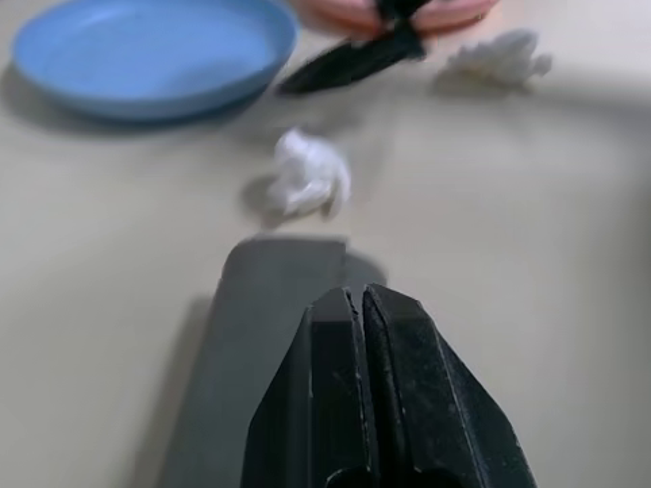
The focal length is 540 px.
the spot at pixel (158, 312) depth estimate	0.223 m
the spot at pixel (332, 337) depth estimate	0.073 m
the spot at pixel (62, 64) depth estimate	0.381 m
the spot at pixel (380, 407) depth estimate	0.065 m
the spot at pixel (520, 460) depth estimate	0.061 m
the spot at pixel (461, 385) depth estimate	0.068 m
